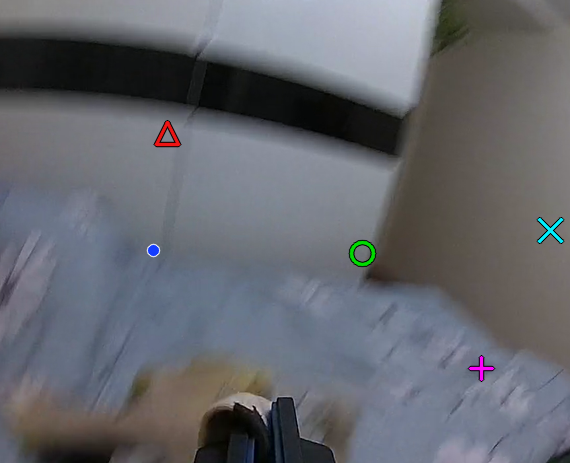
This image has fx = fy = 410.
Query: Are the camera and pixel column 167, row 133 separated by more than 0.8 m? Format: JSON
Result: {"result": true}
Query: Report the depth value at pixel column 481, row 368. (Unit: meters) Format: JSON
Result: {"result_m": 1.14}
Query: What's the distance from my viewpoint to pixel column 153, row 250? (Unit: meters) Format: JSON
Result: {"result_m": 1.66}
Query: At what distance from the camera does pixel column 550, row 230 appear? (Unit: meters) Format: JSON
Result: {"result_m": 2.25}
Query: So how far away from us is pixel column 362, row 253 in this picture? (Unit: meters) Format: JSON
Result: {"result_m": 2.08}
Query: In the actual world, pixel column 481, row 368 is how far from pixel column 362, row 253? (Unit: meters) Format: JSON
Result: {"result_m": 1.01}
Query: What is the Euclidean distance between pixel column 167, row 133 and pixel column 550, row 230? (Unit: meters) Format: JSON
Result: {"result_m": 2.32}
